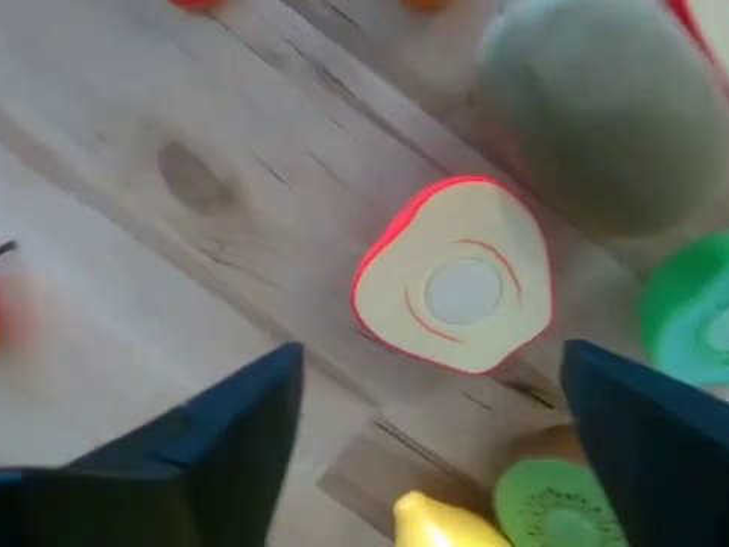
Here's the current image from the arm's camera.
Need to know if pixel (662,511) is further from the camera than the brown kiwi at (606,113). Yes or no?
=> No
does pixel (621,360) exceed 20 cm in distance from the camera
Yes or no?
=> No
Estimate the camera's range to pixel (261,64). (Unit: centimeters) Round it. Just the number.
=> 16
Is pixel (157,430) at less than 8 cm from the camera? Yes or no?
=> Yes
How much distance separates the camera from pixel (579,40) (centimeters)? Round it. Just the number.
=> 10
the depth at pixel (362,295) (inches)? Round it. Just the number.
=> 5
